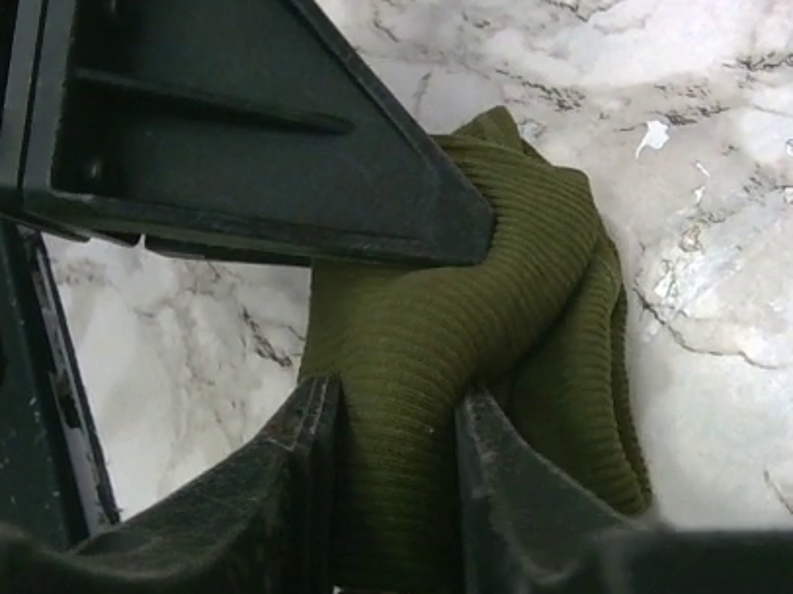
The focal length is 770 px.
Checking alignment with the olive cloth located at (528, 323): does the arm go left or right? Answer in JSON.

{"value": "right"}

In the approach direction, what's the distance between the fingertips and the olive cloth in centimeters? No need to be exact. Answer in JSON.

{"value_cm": 1}

